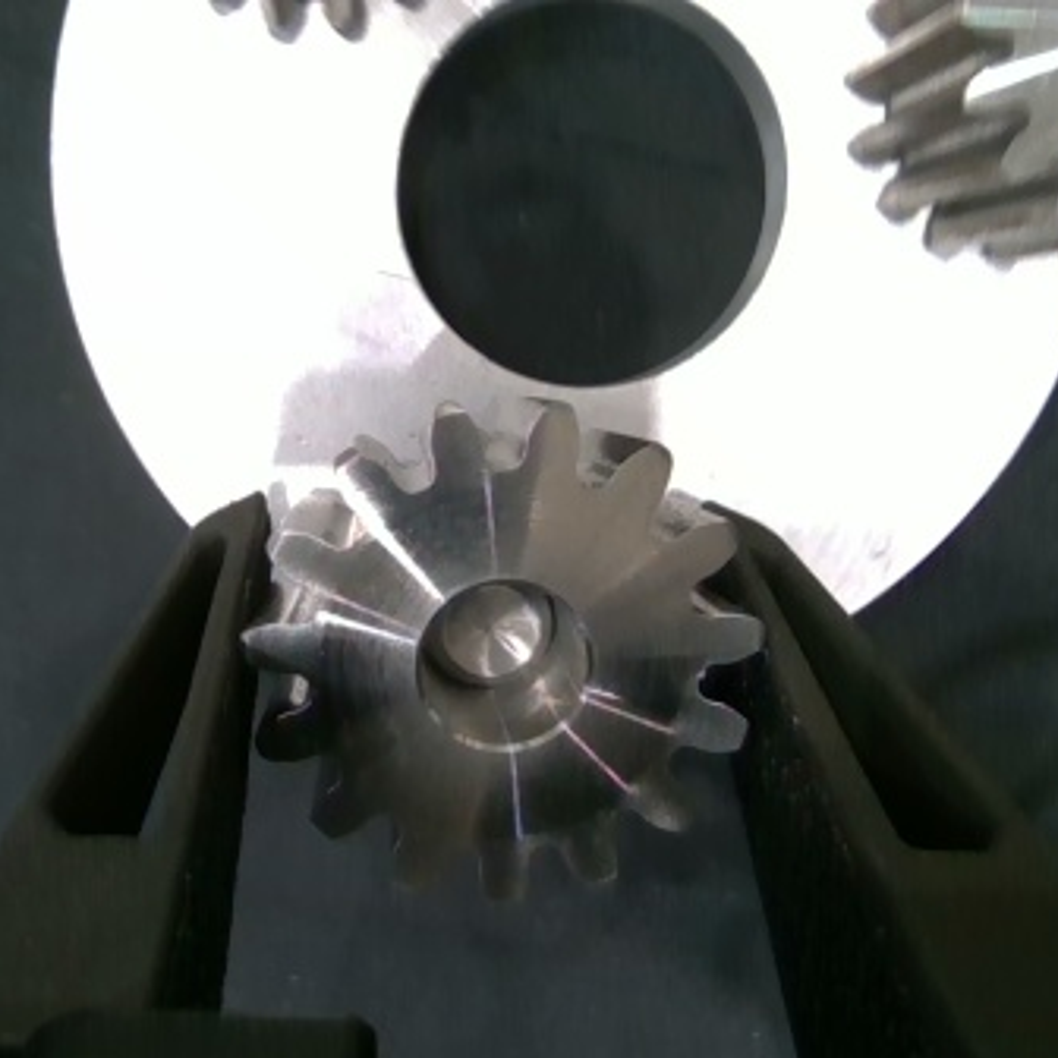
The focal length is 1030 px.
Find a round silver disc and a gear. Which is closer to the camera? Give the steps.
Round silver disc: pixel (845, 414), depth ≈ 13.8 cm
Gear: pixel (495, 634), depth ≈ 10.2 cm
Compare the depths: 10.2 < 13.8
Closer: gear
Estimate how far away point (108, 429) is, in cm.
14.3
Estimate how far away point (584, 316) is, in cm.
14.2
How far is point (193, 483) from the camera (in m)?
0.140
